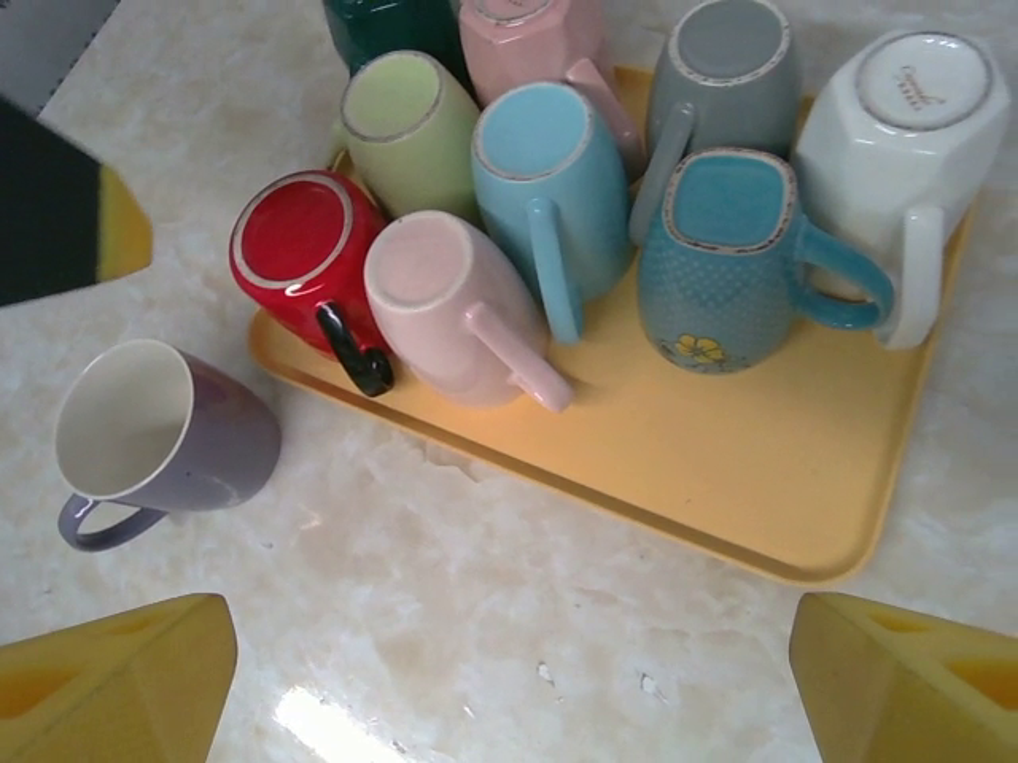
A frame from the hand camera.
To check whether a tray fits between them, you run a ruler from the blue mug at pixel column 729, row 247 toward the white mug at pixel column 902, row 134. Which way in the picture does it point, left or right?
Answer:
right
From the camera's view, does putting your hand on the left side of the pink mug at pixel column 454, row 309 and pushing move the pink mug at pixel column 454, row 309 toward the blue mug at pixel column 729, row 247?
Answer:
yes
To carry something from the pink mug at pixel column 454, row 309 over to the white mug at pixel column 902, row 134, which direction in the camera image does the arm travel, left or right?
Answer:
right
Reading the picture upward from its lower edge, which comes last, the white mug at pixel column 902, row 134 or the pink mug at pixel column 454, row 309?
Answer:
the white mug
